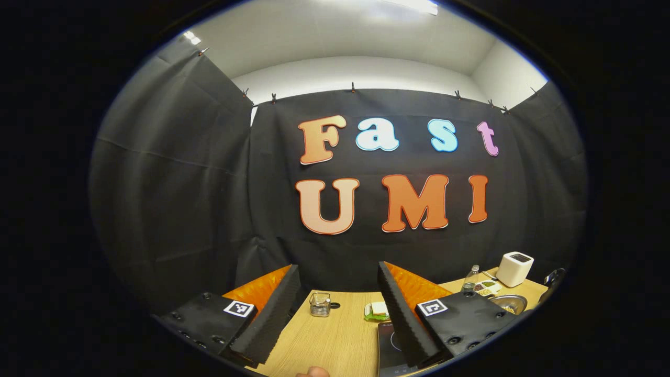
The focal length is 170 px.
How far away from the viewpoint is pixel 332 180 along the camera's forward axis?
821 millimetres

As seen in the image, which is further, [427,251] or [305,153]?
[305,153]

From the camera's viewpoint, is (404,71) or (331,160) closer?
(331,160)

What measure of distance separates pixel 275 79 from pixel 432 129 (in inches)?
69.92

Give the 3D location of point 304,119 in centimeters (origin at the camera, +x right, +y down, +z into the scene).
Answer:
(-18.7, -48.8, 90.4)

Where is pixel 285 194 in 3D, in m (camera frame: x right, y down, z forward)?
(-0.267, 0.021, 0.862)

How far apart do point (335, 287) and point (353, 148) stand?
0.845 metres

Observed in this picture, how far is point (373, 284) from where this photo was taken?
2.401ft

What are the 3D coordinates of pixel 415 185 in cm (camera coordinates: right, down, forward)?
(38.5, -3.2, 74.3)

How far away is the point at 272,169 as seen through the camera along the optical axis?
0.873m

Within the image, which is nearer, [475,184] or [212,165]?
[212,165]

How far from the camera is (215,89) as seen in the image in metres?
0.485

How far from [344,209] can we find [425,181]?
428mm

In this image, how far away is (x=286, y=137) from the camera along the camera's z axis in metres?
0.903

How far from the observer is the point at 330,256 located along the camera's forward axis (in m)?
0.787

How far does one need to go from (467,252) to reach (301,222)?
0.958 metres

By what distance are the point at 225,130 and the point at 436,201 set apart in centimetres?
109.8

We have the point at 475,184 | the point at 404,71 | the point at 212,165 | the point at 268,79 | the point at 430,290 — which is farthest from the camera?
the point at 268,79

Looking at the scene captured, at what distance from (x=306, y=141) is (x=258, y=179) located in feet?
1.162

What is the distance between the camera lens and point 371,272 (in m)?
0.740

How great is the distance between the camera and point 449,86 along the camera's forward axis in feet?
4.074

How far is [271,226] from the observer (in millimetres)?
829

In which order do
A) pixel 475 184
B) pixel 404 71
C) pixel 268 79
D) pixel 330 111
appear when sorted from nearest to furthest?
pixel 475 184 → pixel 330 111 → pixel 404 71 → pixel 268 79
